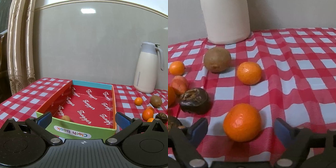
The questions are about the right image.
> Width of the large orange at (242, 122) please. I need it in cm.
3.8cm
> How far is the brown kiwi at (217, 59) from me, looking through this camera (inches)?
10.0in
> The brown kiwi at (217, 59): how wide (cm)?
5.2cm
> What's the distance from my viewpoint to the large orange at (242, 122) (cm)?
13.7cm
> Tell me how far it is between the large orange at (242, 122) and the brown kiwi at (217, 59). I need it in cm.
14.7cm
